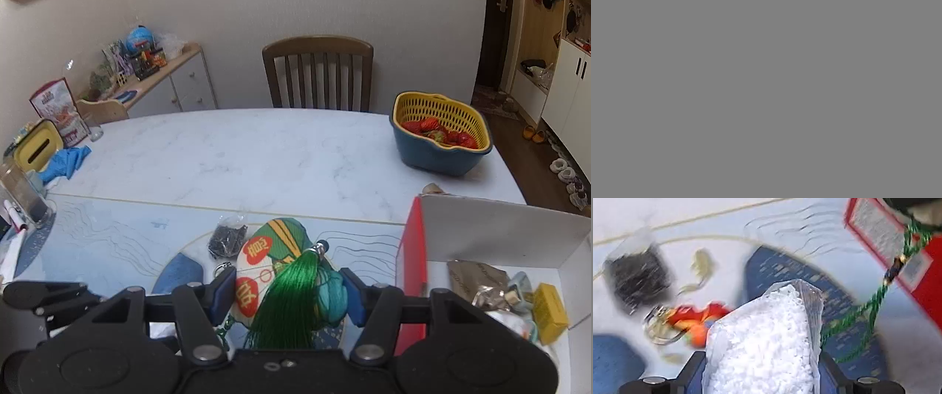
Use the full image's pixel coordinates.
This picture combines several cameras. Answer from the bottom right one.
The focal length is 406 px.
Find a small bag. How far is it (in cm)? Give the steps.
Location: (640, 272)
Edges: (608, 289), (667, 261)
Apparent size = √((667 − 608)² + (289 − 261)²) = 65 px
Real size ≈ 4.9 cm
Distance = focal length × real size / apparent size = 406 × 4.9 / 65 = 30.6 cm
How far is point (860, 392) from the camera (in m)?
0.104
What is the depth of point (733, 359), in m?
0.143
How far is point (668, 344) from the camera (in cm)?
27.9
